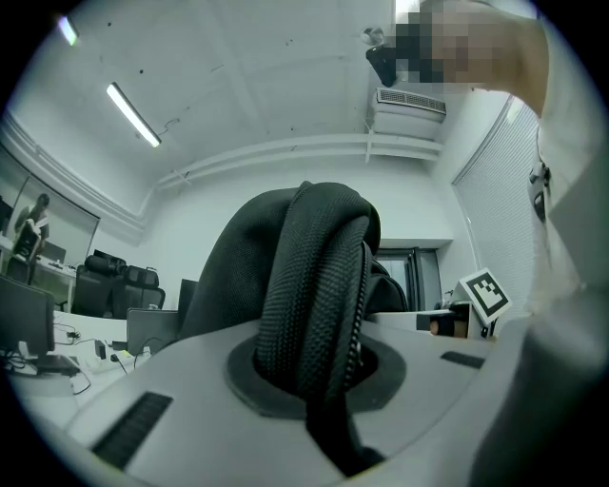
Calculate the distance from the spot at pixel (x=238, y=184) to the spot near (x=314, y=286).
2.40 metres
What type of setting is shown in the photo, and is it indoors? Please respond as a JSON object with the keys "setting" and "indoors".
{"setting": "office", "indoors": true}
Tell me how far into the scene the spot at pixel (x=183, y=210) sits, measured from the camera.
2.06 metres
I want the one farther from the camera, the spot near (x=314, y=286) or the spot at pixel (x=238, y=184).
The spot at pixel (x=238, y=184)
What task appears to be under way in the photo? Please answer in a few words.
Handling a black fabric item, possibly a bag
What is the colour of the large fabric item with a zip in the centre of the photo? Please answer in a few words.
Black
